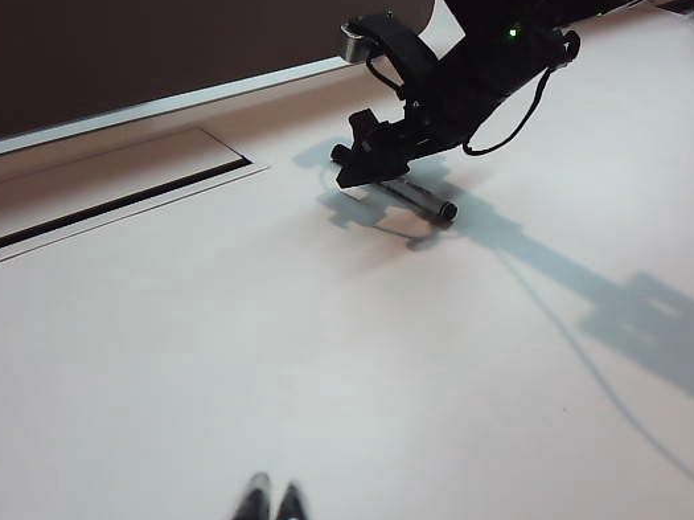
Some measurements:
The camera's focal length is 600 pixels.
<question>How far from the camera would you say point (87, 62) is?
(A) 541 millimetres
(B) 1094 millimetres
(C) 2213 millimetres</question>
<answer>A</answer>
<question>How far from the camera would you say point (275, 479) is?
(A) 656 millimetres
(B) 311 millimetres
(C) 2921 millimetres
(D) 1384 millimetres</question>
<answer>B</answer>
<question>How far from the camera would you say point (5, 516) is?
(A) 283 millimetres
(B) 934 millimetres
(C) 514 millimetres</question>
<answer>A</answer>
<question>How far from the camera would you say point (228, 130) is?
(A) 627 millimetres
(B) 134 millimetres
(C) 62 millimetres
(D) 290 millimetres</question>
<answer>A</answer>
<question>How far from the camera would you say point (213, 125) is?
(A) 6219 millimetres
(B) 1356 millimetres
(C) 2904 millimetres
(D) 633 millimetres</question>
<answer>D</answer>
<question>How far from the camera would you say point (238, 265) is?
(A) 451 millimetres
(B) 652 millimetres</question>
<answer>A</answer>
